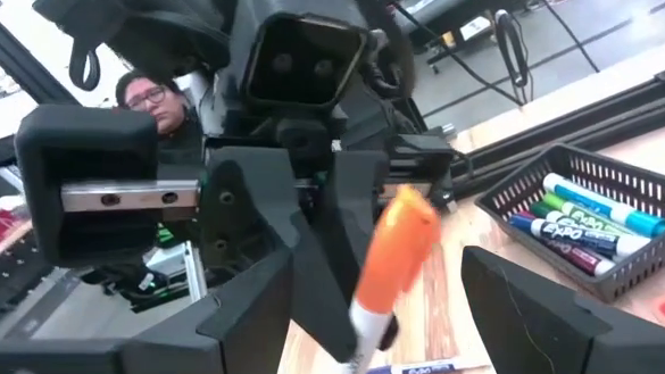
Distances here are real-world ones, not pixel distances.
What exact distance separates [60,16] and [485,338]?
0.685 feet

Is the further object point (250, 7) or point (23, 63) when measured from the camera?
point (23, 63)

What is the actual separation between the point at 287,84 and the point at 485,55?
3313mm

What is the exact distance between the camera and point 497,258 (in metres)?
0.092

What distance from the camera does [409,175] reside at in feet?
0.676

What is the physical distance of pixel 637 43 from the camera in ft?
6.638

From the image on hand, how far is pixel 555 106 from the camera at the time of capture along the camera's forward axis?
527mm

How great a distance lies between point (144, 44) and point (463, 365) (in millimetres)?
326

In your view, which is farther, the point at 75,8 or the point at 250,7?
the point at 75,8

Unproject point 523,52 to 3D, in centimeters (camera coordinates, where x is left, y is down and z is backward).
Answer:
(-61.0, -42.8, -116.1)

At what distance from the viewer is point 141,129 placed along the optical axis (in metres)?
0.131

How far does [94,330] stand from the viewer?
112.71 inches

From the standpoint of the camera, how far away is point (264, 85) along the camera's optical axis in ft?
0.514

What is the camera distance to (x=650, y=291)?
0.276 m

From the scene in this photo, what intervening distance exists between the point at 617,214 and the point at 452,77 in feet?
9.811

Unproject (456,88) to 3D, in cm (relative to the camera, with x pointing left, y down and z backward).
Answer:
(-96.2, -76.7, -284.2)

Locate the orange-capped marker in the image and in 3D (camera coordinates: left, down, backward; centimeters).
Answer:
[392,252], at (-1.6, 1.8, -9.7)

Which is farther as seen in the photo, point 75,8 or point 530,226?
point 530,226
